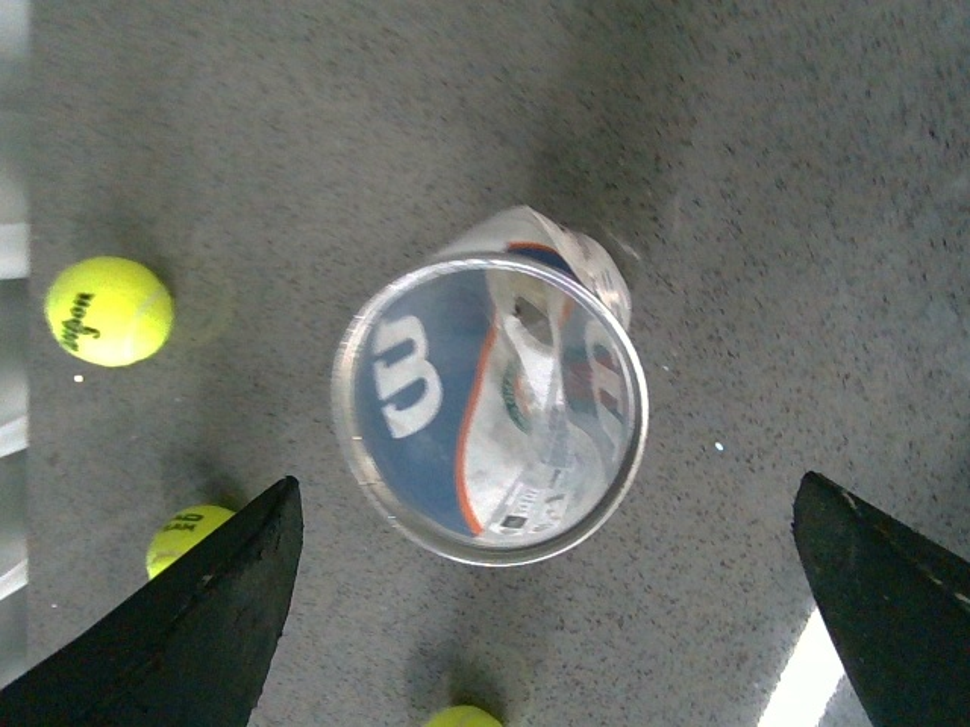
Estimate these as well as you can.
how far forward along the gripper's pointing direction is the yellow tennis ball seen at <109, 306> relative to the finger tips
approx. 0.267m

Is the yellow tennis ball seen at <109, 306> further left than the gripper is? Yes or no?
yes

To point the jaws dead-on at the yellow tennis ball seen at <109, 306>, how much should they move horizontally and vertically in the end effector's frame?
left 0.242m / down 0.082m

